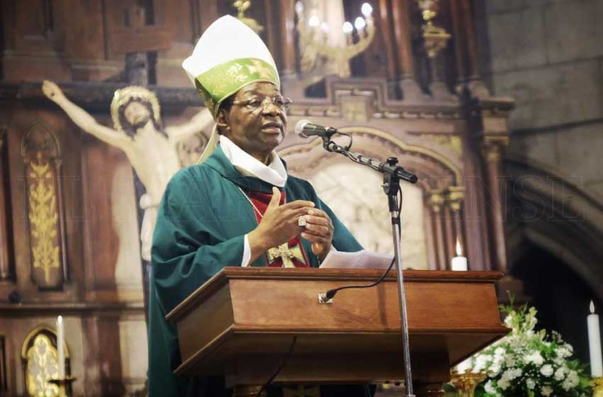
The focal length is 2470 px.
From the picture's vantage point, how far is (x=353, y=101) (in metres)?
15.7

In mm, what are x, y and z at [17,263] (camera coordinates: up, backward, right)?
(-361, -13734, -1578)

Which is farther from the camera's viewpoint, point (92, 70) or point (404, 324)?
point (92, 70)

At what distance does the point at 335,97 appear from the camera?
15578mm

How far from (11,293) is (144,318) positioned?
2.89 feet

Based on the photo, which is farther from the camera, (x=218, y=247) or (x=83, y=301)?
(x=83, y=301)

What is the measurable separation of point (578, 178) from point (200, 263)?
995 cm

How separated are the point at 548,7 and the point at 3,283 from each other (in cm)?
558

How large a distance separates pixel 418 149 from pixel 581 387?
181 inches

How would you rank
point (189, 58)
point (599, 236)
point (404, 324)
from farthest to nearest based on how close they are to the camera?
1. point (599, 236)
2. point (189, 58)
3. point (404, 324)

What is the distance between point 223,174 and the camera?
27.3 feet

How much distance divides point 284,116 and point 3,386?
5222mm

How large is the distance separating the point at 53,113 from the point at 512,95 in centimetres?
446

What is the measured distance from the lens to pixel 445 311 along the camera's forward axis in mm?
6941

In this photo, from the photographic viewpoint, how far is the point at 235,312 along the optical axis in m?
6.39

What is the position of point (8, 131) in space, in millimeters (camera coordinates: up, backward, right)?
(386, -14141, -1680)

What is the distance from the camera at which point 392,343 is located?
6.97 metres

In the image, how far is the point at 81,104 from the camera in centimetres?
1430

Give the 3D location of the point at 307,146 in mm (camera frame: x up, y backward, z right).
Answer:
(325, -15273, 36)

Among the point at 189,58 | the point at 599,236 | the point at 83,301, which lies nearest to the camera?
the point at 189,58

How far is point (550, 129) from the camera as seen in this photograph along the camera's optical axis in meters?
17.4

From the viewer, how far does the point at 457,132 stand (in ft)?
53.1

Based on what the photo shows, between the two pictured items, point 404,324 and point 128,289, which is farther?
point 128,289
